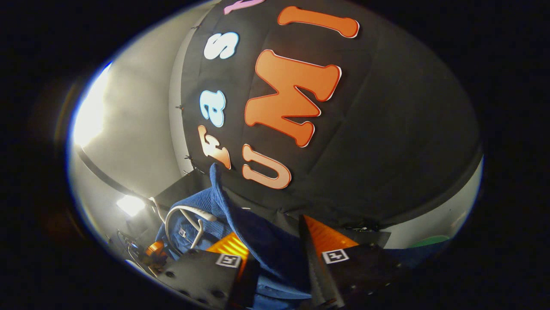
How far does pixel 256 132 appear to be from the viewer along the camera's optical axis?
62.0 centimetres

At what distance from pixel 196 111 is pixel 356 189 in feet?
3.512

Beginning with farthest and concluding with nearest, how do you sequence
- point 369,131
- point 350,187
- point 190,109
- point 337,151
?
point 190,109
point 350,187
point 337,151
point 369,131

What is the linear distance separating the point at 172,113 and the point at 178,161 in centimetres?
93.6

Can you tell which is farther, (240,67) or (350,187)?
(350,187)

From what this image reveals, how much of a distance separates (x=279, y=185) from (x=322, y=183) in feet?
0.818

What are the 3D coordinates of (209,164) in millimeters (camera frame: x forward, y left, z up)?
(1013, 530, -55)

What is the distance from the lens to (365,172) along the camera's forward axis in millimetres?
528

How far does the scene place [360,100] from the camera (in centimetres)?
36.5

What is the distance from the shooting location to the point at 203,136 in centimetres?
84.5

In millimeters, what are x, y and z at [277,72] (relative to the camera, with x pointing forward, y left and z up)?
(417, -7, 353)

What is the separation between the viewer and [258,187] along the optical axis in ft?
2.913

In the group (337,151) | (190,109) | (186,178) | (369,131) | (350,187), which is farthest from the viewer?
(186,178)

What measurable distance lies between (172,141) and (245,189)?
1691 mm

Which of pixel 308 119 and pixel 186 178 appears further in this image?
pixel 186 178

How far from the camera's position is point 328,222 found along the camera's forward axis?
89.0 centimetres

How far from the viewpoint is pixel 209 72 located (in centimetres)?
53.3

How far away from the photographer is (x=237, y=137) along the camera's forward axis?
2.289 ft

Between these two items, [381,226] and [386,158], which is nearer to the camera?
[386,158]

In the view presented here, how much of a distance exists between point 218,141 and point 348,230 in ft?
4.030

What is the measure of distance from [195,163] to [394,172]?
1.462 metres

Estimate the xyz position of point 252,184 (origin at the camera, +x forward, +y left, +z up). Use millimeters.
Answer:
(902, 158, -199)

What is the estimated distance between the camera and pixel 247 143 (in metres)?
0.685
